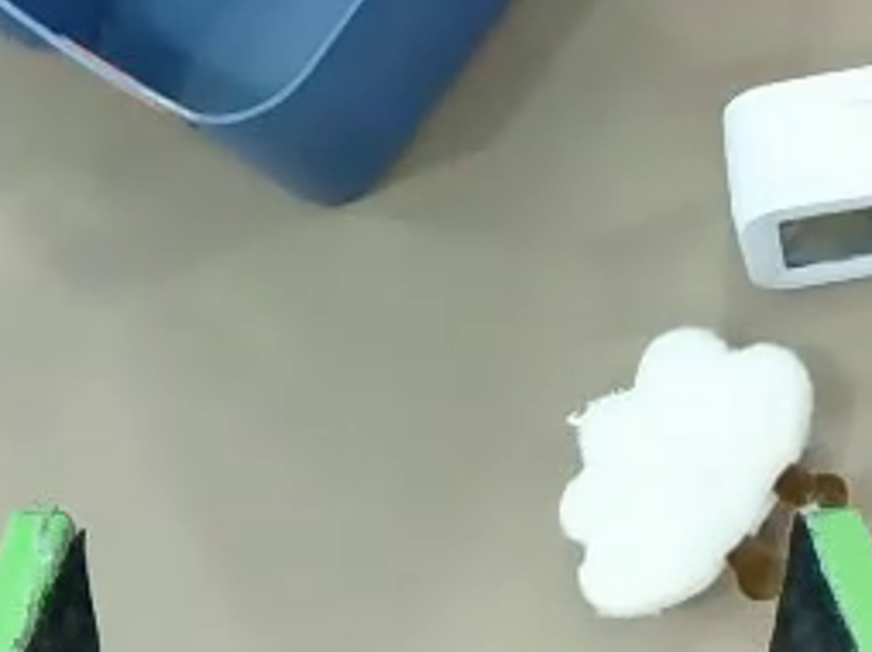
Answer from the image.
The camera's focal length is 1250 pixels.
- Work out how long the smiling plush at (688, 447) is.
(A) 6.3 centimetres (B) 10.1 centimetres (C) 25.9 centimetres (D) 16.1 centimetres
- B
